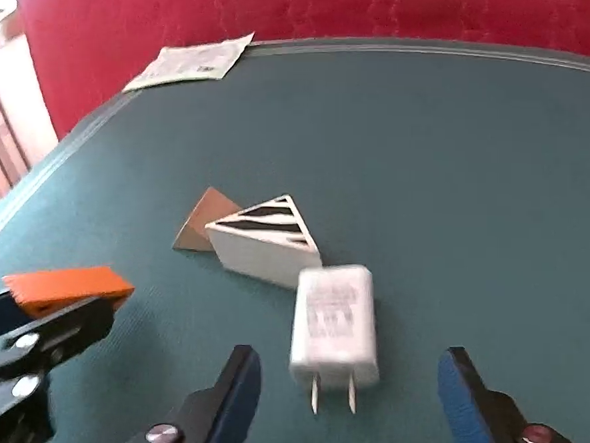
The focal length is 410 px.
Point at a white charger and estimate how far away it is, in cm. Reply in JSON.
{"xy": [335, 324], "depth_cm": 14.4}
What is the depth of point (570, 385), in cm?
13.5
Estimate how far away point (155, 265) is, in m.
0.207
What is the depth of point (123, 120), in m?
0.355
